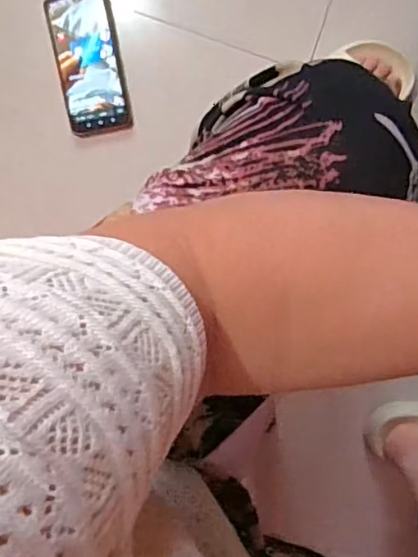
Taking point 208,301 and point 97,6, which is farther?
point 97,6

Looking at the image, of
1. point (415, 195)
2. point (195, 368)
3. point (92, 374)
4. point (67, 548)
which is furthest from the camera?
point (415, 195)

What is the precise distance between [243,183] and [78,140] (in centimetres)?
53.4

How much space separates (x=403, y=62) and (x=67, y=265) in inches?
24.39

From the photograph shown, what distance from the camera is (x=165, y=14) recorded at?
0.716m

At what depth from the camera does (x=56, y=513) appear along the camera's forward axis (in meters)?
0.120

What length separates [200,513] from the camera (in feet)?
1.156

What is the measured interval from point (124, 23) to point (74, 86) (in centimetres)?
10.0

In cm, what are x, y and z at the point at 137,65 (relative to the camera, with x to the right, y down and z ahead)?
(-8.9, -26.6, 72.3)

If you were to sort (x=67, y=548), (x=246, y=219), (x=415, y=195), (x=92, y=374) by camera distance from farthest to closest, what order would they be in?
(x=415, y=195), (x=246, y=219), (x=92, y=374), (x=67, y=548)

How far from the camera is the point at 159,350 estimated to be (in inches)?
6.82

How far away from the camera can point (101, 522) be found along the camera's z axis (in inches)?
5.34

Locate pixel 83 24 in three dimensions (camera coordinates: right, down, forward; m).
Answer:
(-0.152, -0.307, 0.706)

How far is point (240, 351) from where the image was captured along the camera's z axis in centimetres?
21.5

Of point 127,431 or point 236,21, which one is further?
point 236,21

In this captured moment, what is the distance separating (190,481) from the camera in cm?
36.6

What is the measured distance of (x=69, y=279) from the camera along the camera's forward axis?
16.8 cm

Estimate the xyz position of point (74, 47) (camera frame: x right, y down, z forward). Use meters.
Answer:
(-0.163, -0.283, 0.713)

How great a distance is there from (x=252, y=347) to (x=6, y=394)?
10.7 cm

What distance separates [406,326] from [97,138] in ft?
1.974

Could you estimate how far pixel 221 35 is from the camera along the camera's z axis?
28.01 inches

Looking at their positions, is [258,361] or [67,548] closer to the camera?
[67,548]

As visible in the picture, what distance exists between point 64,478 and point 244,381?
4.23 inches
